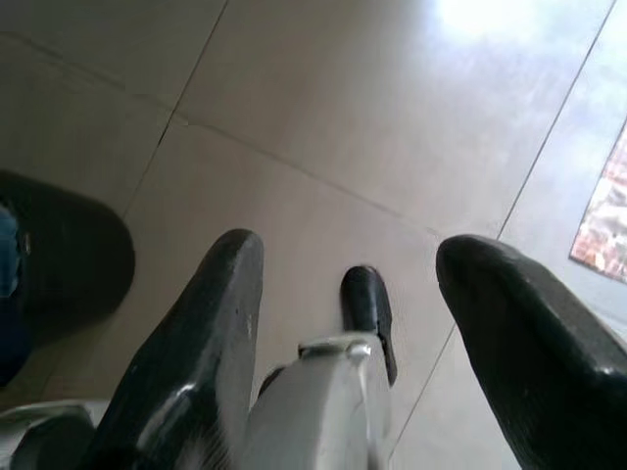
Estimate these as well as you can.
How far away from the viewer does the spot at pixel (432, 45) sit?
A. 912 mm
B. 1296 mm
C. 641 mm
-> C.
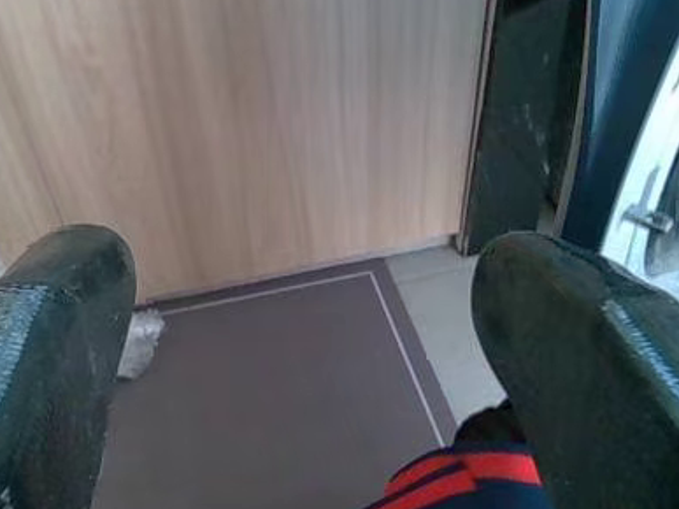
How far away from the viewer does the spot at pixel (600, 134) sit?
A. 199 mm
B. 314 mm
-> B.
